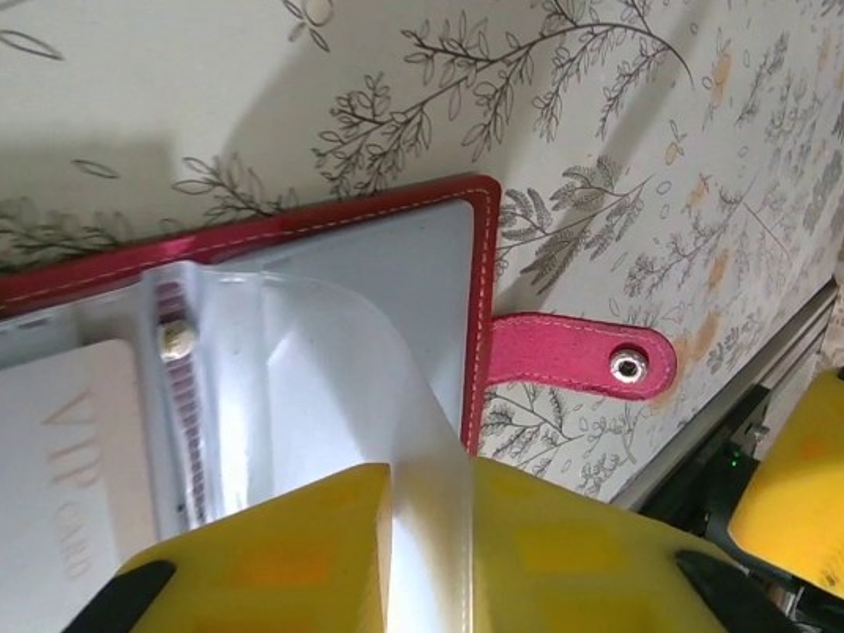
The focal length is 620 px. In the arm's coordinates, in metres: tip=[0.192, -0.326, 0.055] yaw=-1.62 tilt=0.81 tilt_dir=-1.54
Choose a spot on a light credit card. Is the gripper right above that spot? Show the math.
Light credit card: pixel (48, 471)
Going straight down, the gripper lands at: (360, 447)
Offset right in the picture ~ -0.042 m
Offset up in the picture ~ 0.011 m, after correcting for the viewing angle (in raw pixels, the point is below the landing spot)
Picture right, in the arm's axes = (cos(yaw), sin(yaw)) = (cos(-1.62), sin(-1.62)) = (-0.049, -0.999)
Picture up, in the arm's axes = (-sin(yaw), cos(yaw)) = (0.999, -0.049)
Move = offset right * picture right + offset up * picture up = -0.042 * (-0.049, -0.999) + 0.011 * (0.999, -0.049) = (0.013, 0.041) m
Goal = tip + move = (0.192, -0.326) + (0.013, 0.041) = (0.205, -0.285) m
Length of the move = sqrt(0.013**2 + 0.041**2) = 0.043 m
Lined up (within 0.02 m)? 0.043 >= 0.02, so no
